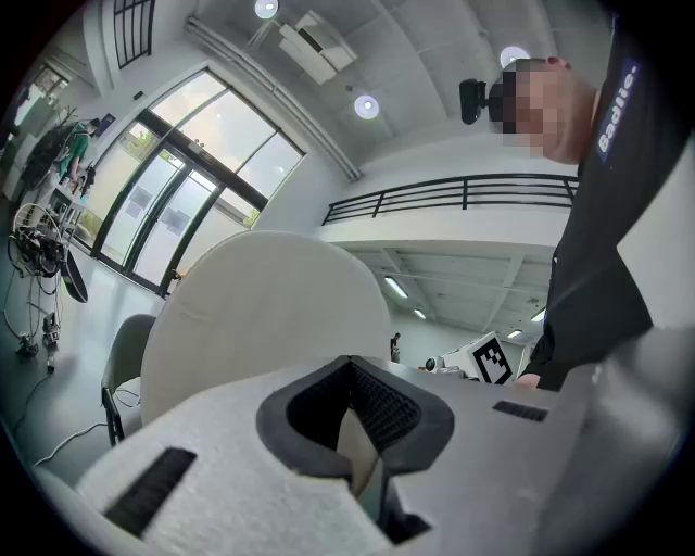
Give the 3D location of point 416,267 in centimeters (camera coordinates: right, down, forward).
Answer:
(138.7, -19.3, 317.7)

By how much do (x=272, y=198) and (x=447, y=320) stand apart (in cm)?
659.6

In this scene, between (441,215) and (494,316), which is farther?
(494,316)

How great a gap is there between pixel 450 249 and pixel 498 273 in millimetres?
1232

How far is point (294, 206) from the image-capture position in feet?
11.453

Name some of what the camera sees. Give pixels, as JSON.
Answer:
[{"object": "cushion", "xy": [262, 315]}]

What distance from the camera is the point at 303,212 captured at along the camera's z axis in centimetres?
366.6

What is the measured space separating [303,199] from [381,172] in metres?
2.022

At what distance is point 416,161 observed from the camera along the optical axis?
2.957m

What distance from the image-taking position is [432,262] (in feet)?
9.009

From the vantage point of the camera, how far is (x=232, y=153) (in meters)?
2.497

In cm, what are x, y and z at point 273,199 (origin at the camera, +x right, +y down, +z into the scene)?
(-160.2, -166.9, 312.6)

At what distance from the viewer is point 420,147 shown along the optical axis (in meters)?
3.021

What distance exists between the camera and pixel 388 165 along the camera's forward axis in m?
3.532

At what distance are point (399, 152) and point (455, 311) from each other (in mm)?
4662

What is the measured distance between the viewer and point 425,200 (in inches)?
96.65

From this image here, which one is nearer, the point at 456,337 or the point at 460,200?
the point at 460,200

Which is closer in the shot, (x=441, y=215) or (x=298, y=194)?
(x=441, y=215)
